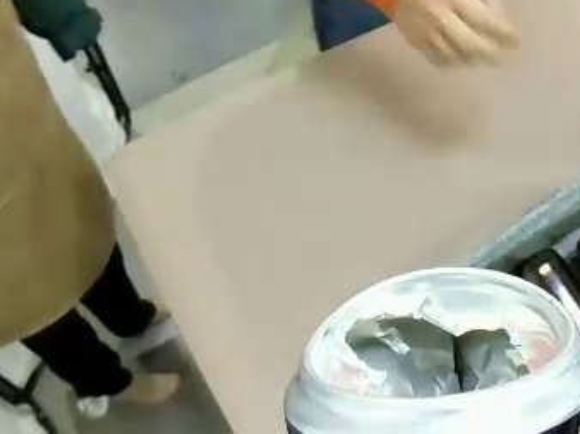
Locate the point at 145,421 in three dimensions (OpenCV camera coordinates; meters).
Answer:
(-0.379, 0.518, 1.513)

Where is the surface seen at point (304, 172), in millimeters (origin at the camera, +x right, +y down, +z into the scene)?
(15, -46, 649)

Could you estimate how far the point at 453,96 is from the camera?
26.84 inches

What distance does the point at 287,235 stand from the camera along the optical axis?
0.61m

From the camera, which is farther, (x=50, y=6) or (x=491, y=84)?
(x=50, y=6)

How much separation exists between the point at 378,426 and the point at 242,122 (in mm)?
628

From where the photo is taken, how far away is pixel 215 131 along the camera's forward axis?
2.291ft

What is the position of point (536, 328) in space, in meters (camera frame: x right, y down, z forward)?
(0.044, 0.020, 0.104)

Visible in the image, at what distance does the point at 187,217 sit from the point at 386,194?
8.05 inches

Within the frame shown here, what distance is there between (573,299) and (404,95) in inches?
12.61

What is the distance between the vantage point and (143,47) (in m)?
2.16

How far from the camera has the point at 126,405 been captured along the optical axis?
1.54 meters

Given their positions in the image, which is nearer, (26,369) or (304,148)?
(304,148)

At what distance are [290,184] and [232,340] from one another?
0.18 metres

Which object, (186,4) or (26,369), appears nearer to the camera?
(26,369)

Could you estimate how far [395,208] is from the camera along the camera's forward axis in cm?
60.8

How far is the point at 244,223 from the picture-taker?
622 mm

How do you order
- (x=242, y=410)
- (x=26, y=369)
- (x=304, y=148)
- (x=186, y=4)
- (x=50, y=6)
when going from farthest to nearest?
(x=186, y=4)
(x=26, y=369)
(x=50, y=6)
(x=304, y=148)
(x=242, y=410)

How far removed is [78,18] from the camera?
812 mm

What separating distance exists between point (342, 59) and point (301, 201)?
0.698ft

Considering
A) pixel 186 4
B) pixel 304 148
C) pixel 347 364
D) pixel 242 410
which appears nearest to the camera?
pixel 347 364

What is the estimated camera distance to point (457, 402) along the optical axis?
0.09 metres

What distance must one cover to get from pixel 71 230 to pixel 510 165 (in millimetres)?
580
